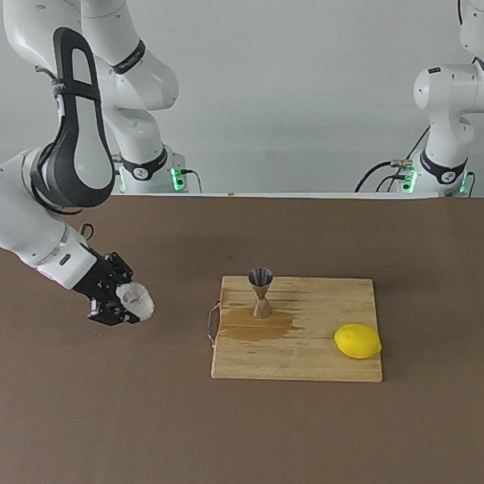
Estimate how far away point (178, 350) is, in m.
0.989
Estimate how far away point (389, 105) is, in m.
1.752
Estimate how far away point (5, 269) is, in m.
1.106
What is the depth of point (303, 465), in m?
0.858
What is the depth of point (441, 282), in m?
1.098
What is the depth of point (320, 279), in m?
1.081
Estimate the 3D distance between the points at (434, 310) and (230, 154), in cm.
117.1
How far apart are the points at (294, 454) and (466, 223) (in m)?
0.703
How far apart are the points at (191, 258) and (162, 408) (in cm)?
36.4
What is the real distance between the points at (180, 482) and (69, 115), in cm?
60.7
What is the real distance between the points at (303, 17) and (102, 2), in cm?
74.7
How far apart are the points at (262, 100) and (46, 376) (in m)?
1.199
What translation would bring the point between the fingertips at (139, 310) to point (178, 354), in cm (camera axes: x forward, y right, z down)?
3.8, 6.8, 9.2
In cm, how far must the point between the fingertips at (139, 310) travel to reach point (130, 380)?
13.7
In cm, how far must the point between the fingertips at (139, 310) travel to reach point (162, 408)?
19.2
